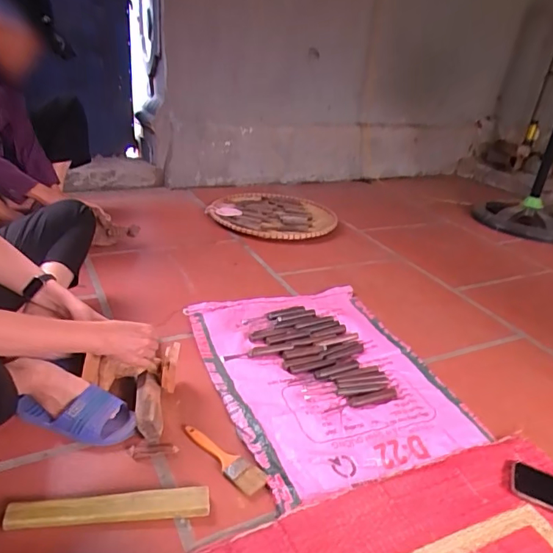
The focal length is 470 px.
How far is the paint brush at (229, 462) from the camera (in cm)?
81.6
